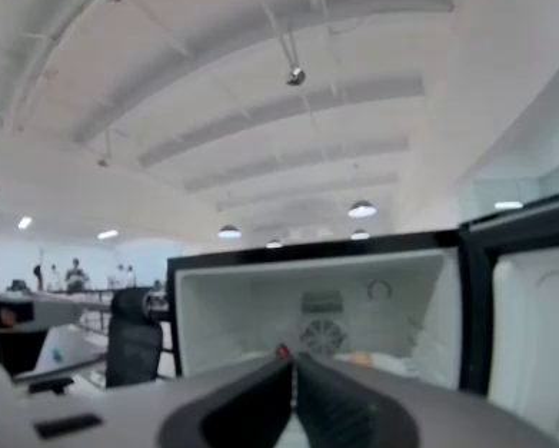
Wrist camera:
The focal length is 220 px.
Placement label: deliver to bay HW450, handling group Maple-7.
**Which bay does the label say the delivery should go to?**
Bay HW450.

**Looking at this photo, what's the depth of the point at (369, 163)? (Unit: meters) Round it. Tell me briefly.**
Looks like 3.96 metres.

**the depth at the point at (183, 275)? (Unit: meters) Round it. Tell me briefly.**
0.30 metres.

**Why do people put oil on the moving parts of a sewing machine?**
Oil reduces friction and wear so the parts move smoothly.

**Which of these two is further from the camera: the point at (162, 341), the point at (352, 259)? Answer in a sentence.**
I think the point at (162, 341).

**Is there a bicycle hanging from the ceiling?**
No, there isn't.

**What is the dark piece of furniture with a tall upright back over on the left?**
It looks like a black office chair.

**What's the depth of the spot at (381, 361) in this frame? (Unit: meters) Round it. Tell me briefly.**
Roughly 0.33 metres from the viewpoint.

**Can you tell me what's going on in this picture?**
A gripper's dark fingers point toward an open, white-lined compartment in a big white room with a ribbed ceiling, with people in the background on the left.

